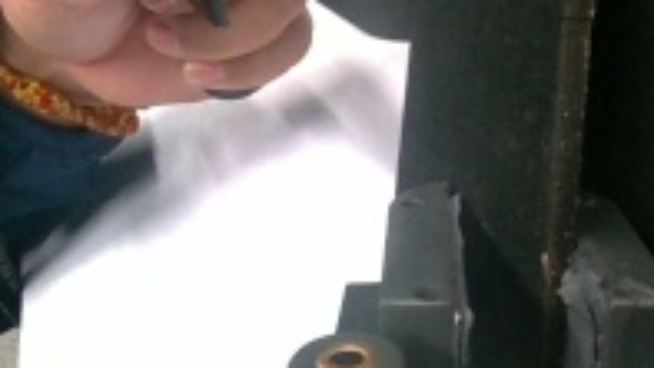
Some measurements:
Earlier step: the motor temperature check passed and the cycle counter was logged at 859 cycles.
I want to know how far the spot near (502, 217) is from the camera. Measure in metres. 0.086 metres.
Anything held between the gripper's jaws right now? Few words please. Nothing that I can see
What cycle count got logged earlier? The counter was logged at 859 cycles.
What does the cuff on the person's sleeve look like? It has a speckled pattern in red, orange and yellow.
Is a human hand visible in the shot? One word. Yes
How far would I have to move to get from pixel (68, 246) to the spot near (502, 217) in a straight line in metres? 0.275 metres.
